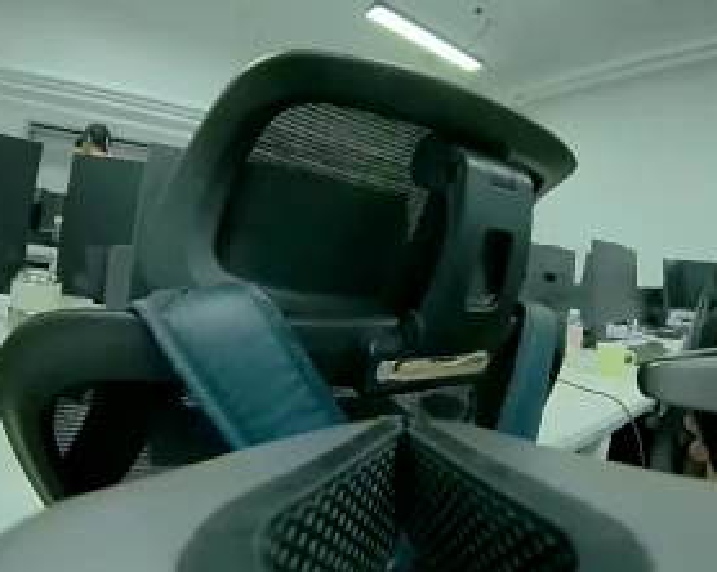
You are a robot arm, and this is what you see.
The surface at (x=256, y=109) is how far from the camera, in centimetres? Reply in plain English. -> The surface at (x=256, y=109) has a depth from the camera of 20.9 cm.
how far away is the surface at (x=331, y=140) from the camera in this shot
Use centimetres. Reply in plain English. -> The surface at (x=331, y=140) has a depth from the camera of 23.2 cm.
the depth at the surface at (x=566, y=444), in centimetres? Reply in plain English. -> From where the picture was taken, the surface at (x=566, y=444) is about 61.7 cm away.
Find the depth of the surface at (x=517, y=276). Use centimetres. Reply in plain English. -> The camera sees the surface at (x=517, y=276) at a depth of 25.1 cm.
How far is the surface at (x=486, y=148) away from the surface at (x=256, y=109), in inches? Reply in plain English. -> Measured point to point, the surface at (x=486, y=148) and the surface at (x=256, y=109) are 5.9 in apart.
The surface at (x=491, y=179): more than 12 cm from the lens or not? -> yes
